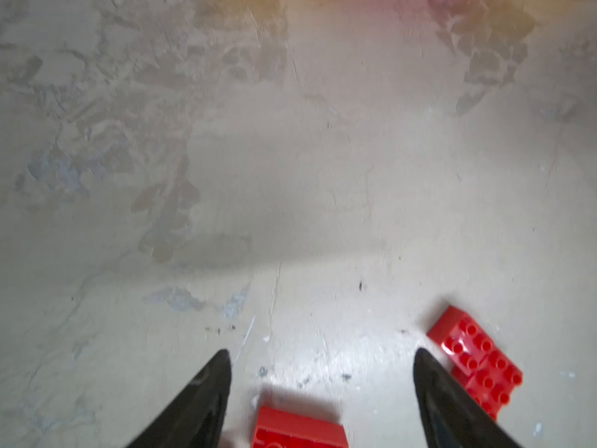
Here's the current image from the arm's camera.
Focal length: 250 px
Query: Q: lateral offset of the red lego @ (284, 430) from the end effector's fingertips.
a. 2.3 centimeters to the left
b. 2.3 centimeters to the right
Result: a. 2.3 centimeters to the left
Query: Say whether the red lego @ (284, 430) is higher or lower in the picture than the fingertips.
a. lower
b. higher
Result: a. lower
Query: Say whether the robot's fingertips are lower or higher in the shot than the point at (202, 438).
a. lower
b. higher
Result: b. higher
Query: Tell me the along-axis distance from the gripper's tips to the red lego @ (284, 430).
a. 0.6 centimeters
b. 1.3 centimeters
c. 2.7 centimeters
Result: c. 2.7 centimeters
